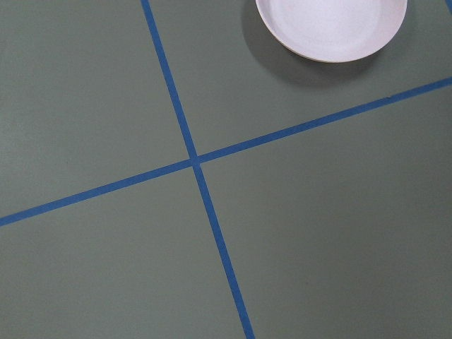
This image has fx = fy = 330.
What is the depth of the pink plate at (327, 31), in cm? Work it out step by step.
Actual size ~ 16.3 cm
Opposite edges: (270, 31), (397, 31)
Apparent size = 397 - 270 = 127 px
Depth = focal length * actual size / apparent size = 330 * 16.3 / 127 = 42.4 cm
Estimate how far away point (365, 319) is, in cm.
39.5
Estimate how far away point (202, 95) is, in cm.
42.9
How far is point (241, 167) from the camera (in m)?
0.417
